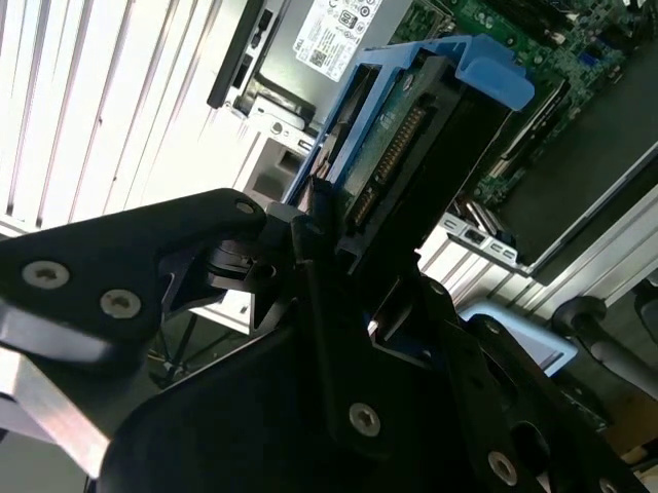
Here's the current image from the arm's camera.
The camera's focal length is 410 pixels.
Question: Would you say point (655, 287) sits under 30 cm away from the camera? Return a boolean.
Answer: False

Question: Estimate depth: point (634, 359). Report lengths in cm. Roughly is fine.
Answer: Somewhere near 57 cm.

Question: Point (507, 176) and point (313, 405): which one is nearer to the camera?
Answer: Going with point (313, 405).

